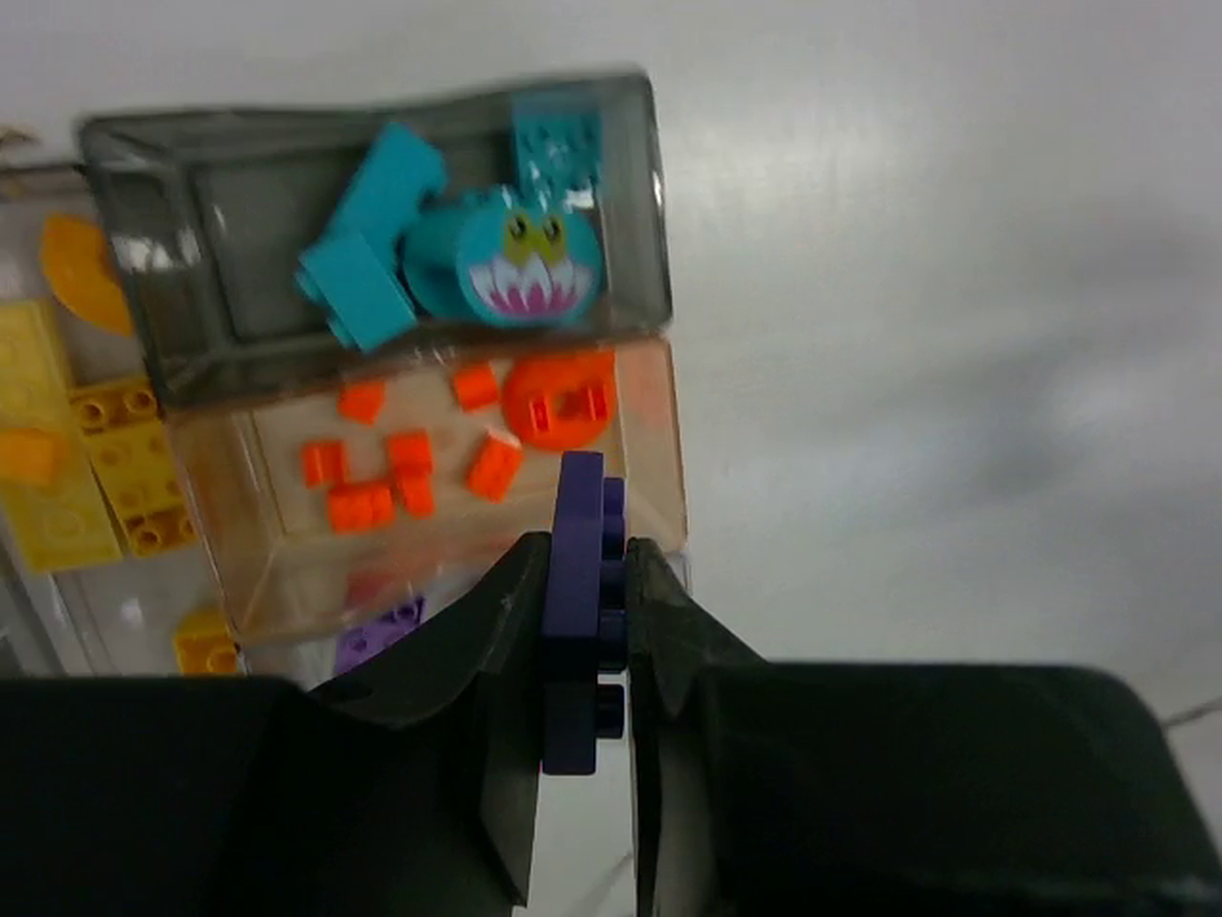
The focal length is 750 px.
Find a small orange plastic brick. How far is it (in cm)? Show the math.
Position in the image: (499, 463)
Edge pixels: (480, 496), (510, 438)
Apparent size = √((510 − 480)² + (496 − 438)²) = 65 px
True size ≈ 2.6 cm
Depth = focal length × true size ÷ apparent size = 750 × 2.6 ÷ 65 = 30.0 cm
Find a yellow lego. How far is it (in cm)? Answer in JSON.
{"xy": [62, 526], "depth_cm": 26.3}
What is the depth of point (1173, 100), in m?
0.344
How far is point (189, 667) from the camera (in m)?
0.285
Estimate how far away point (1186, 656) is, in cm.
46.6
